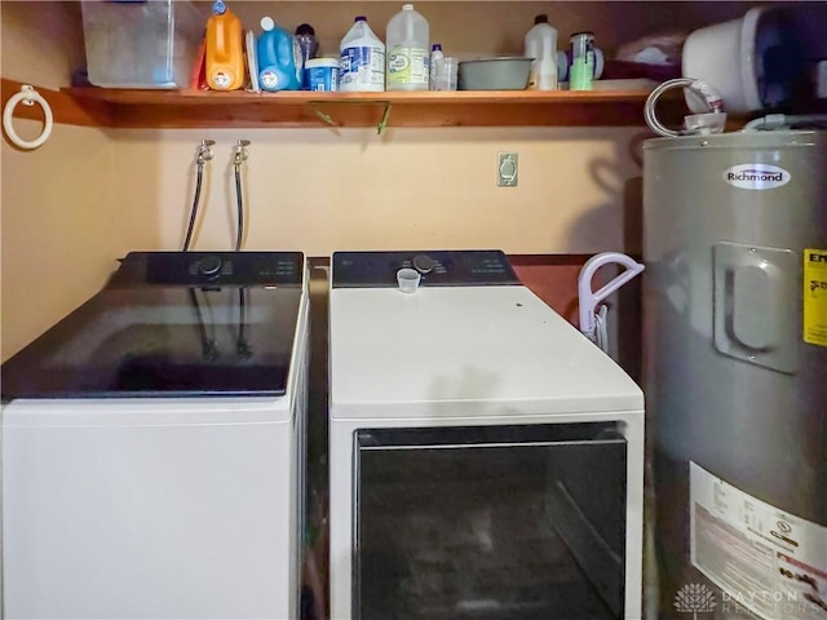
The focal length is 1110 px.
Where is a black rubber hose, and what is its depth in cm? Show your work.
Position in the image: (194, 207)
Edges: (185, 251), (202, 162)
Span in pixels = sqrt((202 - 185)^2 + (251 - 162)^2) = 91 px
Actual span: about 31.0 cm
Depth = focal length * actual span / span in pixels = 1110 * 31.0 / 91 = 378.1 cm
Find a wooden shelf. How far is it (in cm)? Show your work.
Position in the image: (365, 109)
Edges: (70, 93), (659, 109)
Span in pixels = sqrt((659 - 70)^2 + (109 - 93)^2) = 589 px
Actual span: about 201.9 cm
Depth = focal length * actual span / span in pixels = 1110 * 201.9 / 589 = 380.5 cm
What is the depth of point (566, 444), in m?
2.73
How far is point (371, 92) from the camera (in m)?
3.56
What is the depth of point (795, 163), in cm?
292.9
